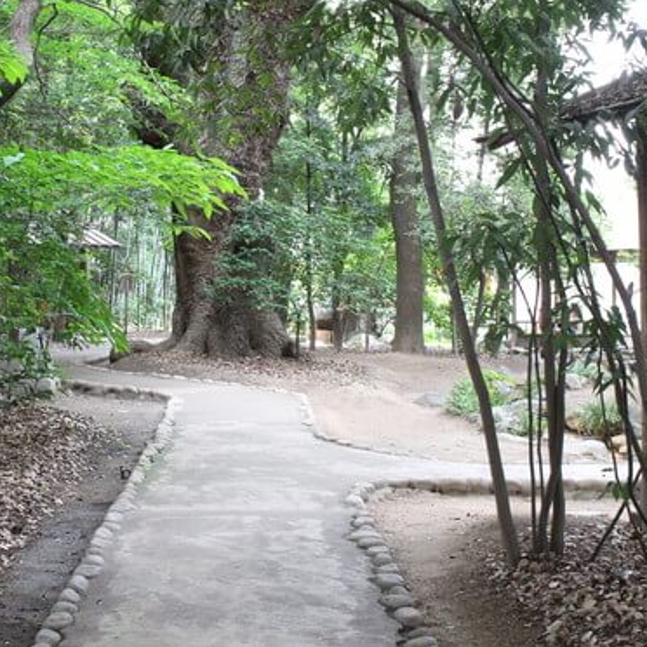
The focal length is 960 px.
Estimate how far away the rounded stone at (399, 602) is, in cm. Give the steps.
Endpoints: (382, 604), (412, 597)
Physical size ≈ 15.8 cm
Apparent size = sqrt((412 - 382)^2 + (604 - 597)^2) = 31 px
Depth = focal length * physical size / apparent size = 960 * 15.8 / 31 = 489.3 cm
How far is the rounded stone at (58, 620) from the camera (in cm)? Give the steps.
Endpoints: (42, 625), (74, 618)
Physical size ≈ 14.9 cm
Apparent size = sqrt((74 - 42)^2 + (625 - 618)^2) = 33 px
Depth = focal length * physical size / apparent size = 960 * 14.9 / 33 = 433.5 cm
